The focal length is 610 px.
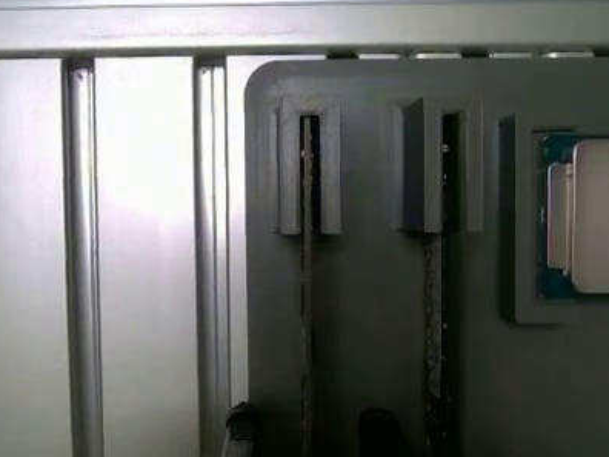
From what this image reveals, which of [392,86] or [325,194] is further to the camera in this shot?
[392,86]

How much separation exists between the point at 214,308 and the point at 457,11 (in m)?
0.116

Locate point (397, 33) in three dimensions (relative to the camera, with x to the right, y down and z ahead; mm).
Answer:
(27, -58, 184)

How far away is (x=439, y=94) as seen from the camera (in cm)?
17.6

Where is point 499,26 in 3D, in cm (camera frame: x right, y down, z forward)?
(5.8, -6.0, 18.7)

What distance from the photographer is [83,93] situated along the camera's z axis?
0.180 meters

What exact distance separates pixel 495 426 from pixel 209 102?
0.420ft

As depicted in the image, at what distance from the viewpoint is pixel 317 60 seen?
0.176m

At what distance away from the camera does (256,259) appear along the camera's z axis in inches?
6.79

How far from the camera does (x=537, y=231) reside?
0.170 m

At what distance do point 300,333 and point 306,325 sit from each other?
11 millimetres

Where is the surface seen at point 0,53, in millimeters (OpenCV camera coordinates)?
(-91, -53, 174)

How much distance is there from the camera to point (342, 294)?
0.572ft

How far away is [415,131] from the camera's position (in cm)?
16.3

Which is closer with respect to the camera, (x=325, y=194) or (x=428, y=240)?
(x=325, y=194)

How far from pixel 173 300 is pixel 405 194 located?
0.248ft

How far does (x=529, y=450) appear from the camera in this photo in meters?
0.181

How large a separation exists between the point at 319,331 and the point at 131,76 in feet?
0.309

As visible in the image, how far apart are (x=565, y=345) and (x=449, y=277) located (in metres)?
0.040

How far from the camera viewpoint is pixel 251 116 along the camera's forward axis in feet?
0.569
